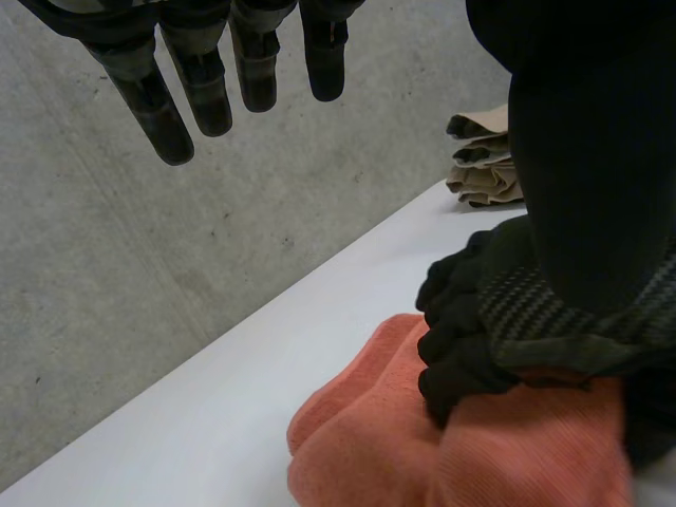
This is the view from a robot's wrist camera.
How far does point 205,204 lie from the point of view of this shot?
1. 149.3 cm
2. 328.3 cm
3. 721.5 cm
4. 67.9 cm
4. 67.9 cm
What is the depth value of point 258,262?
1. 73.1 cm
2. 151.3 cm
1. 73.1 cm
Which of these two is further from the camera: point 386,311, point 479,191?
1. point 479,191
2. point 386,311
1. point 479,191
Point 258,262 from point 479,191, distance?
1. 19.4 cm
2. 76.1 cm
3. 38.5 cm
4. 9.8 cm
3. 38.5 cm
